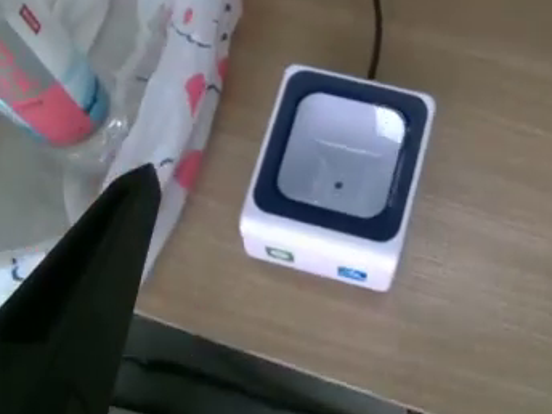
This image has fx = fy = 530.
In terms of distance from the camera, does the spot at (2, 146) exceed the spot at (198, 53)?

yes

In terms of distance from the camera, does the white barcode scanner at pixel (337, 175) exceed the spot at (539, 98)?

no

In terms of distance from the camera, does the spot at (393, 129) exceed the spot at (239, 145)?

no

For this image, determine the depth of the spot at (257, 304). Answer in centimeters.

33.7

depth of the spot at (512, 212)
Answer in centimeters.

34.3

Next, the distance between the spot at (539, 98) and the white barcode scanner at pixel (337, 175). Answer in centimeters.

18.6

